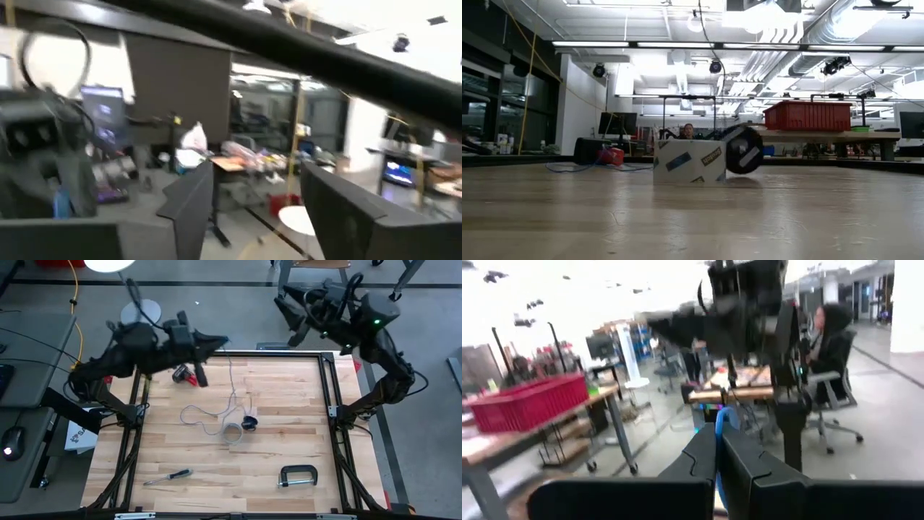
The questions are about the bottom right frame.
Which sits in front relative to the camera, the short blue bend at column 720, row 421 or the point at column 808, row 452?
Looks like the short blue bend at column 720, row 421.
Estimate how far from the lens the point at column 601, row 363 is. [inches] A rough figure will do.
The camera is 163 inches from the point at column 601, row 363.
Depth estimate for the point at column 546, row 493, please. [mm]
35 millimetres, roughly.
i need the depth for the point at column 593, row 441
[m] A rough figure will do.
2.34 metres.
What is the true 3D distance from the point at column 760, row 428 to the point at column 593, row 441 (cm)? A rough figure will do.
That's roughly 179 centimetres.
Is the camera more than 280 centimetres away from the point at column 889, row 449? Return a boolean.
False
